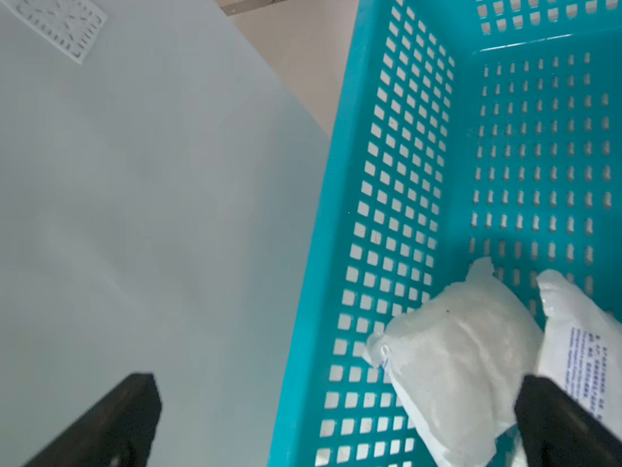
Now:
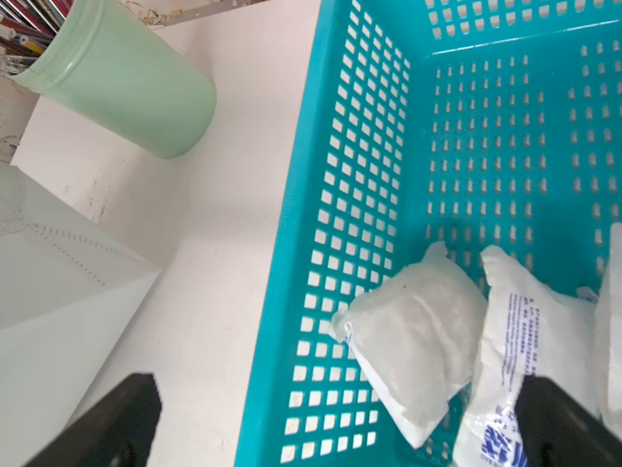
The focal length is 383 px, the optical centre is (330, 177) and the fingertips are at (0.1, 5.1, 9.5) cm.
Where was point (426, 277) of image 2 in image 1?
[471, 301]
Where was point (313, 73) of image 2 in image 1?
[351, 72]
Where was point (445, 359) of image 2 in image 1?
[493, 395]
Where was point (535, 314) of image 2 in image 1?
[601, 353]
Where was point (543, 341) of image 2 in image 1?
[611, 385]
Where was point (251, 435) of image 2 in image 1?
[280, 466]
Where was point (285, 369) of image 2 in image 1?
[316, 395]
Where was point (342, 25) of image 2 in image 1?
[383, 21]
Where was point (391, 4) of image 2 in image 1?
out of view
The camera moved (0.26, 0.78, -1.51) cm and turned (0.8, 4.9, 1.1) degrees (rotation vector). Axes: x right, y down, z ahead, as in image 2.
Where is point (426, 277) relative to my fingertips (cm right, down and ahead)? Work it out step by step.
In image 1: (471, 301)
Lens distortion: small
Corrected for the turn = (471, 301) rotated by (-0.8, -4.9, -1.1) degrees = (438, 301)
Shift in y = 301 − 277 = 24 px
Pixels from centre = 301 − 177 = 124 px
Depth = (focal length × move down − pixels from centre × move ahead) / shift = (383 × 0.78 − 124 × (-1.51)) / 24 = (298.74 − (-187.24)) / 24 = 485.98 / 24 = 20.2 cm
Right of the camera ≈ 5.0 cm
Down from the camera ≈ 4.9 cm
From the fingertips = (right, down, depth) − fingertips = (5.0, 4.9, 20.2) − (0.1, 5.1, 9.5) = (4.9, -0.2, 10.7) cm
Between the fingers? no
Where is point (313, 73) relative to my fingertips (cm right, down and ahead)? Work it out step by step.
In image 1: (351, 72)
Lens distortion: small
Corrected for the turn = (351, 72) rotated by (-0.8, -4.9, -1.1) degrees = (316, 78)
Shift in y = 78 − 73 = 5 px, too small to triangulate
Depth ≈ 23.1 cm
Right of the camera ≈ -1.0 cm
Down from the camera ≈ -5.9 cm
From the fingertips = (right, down, depth) − fingertips = (-1.0, -5.9, 23.1) − (0.1, 5.1, 9.5) = (-1.1, -11.0, 13.6) cm
Between the fingers? no
